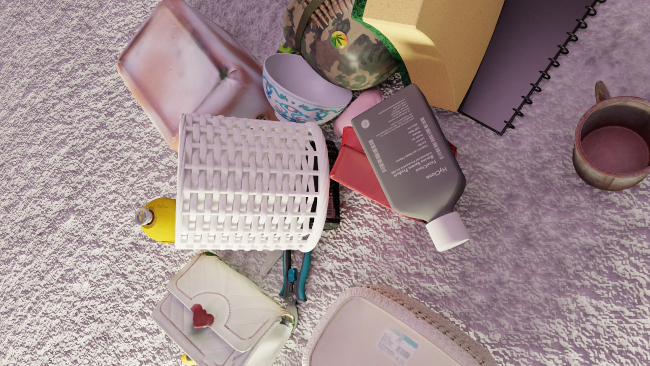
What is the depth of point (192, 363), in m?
0.747
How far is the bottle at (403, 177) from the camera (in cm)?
50.7
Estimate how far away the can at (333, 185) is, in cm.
72.4
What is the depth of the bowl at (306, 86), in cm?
73.2
